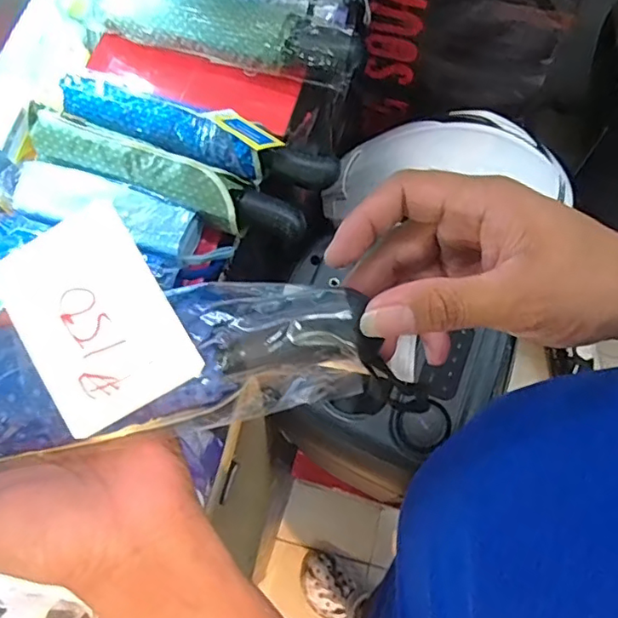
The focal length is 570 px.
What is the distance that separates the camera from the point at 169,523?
25.0 centimetres

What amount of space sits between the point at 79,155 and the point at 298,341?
1.334ft

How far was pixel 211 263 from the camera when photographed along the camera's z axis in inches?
22.03

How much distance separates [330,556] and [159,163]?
1014mm

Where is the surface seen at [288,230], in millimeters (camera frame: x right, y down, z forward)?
(-19, -76, 550)

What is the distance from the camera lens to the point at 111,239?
0.792 feet

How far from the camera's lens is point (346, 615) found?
47.10 inches

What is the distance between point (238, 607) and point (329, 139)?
2.168 ft

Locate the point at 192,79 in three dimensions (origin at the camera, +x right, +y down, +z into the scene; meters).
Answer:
(-0.129, -0.254, 0.630)

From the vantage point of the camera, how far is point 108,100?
0.554 m

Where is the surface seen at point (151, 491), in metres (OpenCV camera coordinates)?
(-0.070, 0.081, 0.252)

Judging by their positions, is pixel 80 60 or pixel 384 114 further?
pixel 384 114

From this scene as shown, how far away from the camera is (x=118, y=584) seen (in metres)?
0.240

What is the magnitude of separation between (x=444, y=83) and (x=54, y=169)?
51.8 centimetres

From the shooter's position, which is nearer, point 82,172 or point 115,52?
point 82,172

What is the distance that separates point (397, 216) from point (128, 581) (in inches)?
7.81

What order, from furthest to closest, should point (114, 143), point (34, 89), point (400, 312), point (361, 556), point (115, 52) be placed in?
point (361, 556) → point (34, 89) → point (115, 52) → point (114, 143) → point (400, 312)

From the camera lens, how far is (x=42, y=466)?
0.873 feet

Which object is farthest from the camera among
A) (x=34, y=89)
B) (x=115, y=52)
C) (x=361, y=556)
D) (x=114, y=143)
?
(x=361, y=556)

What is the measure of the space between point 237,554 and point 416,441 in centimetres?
19.9

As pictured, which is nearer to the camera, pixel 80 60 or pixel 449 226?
pixel 449 226

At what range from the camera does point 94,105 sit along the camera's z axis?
556 mm

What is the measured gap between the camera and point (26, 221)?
52.0 centimetres
